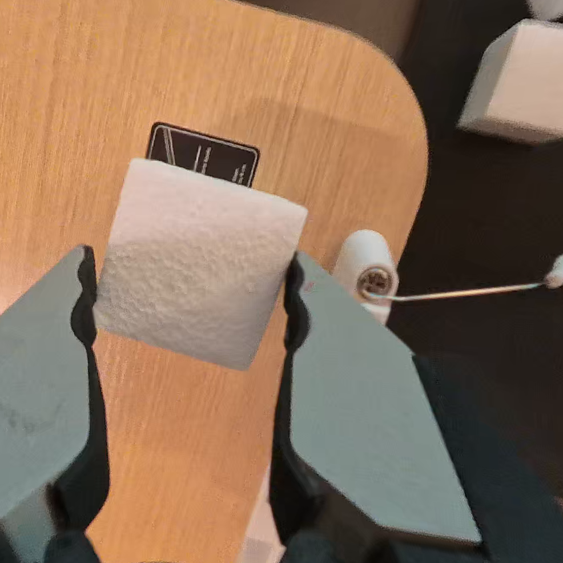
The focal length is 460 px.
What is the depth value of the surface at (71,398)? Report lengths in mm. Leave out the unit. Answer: 75
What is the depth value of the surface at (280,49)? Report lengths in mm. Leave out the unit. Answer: 162
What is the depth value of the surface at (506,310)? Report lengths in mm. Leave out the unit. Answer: 357
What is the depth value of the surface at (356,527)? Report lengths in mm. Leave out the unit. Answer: 66
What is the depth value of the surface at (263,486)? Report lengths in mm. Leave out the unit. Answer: 197
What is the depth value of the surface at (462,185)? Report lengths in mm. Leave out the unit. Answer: 343
